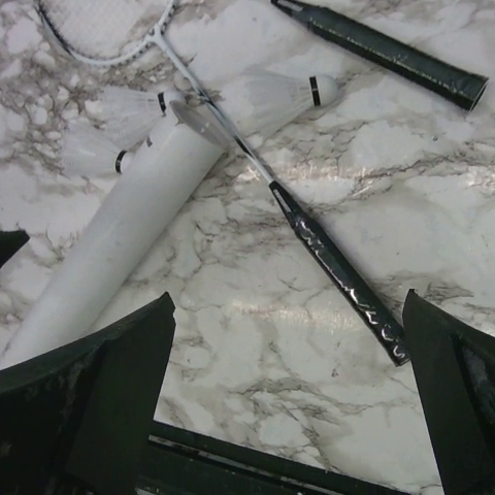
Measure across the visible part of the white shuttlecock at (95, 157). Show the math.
Physical size ≈ 5.3 cm
Opposite edges: (94, 176), (98, 131)
Size in pixels = sqrt((98 - 94)^2 + (176 - 131)^2) = 45 px
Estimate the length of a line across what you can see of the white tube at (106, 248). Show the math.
Physical size ≈ 6.1 cm
Opposite edges: (84, 232), (133, 268)
Size in pixels = sqrt((133 - 84)^2 + (268 - 232)^2) = 61 px
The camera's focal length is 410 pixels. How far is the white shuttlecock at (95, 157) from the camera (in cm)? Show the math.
Distance = focal length * physical size / size in pixels = 410 * 5.3 / 45 = 48.3 cm
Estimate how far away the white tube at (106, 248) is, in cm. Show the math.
Distance = focal length * physical size / size in pixels = 410 * 6.1 / 61 = 41.0 cm
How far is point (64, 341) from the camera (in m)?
0.466
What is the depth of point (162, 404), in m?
0.485
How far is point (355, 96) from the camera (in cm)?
37.4
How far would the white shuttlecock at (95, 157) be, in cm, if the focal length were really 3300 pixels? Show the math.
Distance = focal length * physical size / size in pixels = 3300 * 5.3 / 45 = 388.7 cm
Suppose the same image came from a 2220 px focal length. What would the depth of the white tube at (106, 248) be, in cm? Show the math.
Distance = focal length * physical size / size in pixels = 2220 * 6.1 / 61 = 222.0 cm
